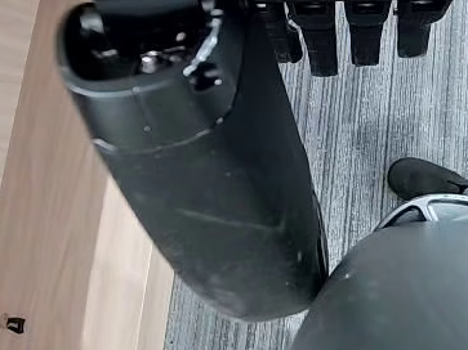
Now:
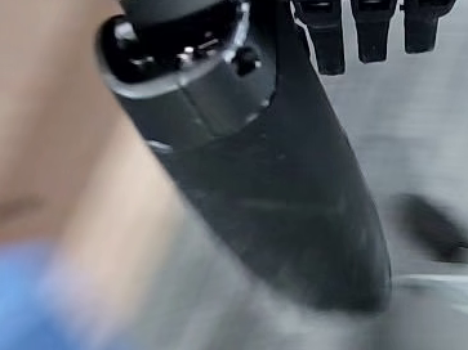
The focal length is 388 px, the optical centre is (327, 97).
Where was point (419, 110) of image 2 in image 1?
[390, 74]
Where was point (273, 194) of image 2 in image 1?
on the gripper
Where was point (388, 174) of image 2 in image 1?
[381, 144]
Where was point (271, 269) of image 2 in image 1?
on the gripper
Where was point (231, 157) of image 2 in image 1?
on the gripper
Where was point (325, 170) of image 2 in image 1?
on the gripper
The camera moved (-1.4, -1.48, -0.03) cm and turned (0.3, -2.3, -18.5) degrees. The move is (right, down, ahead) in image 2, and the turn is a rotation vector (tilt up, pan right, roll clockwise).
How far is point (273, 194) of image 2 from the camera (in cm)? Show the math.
Match in image 1: it moves with the camera, so can't triangulate
Depth ≈ 8.1 cm
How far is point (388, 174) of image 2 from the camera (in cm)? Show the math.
Match in image 1: (381, 144)
Lens distortion: small
With the camera's turn undone = (381, 144) rotated by (-0.3, 2.3, 18.5) degrees = (379, 164)
Disparity in y = 164 − 174 = -10 px
Pixels from centre = 164 − 97 = 67 px
Depth = (focal length × move down − pixels from centre × move ahead) / disparity = (388 × (-1.48) − 67 × (-0.03)) / (-10) = (-574.24 − (-2.01)) / (-10) = -572.23 / (-10) = 57.2 cm
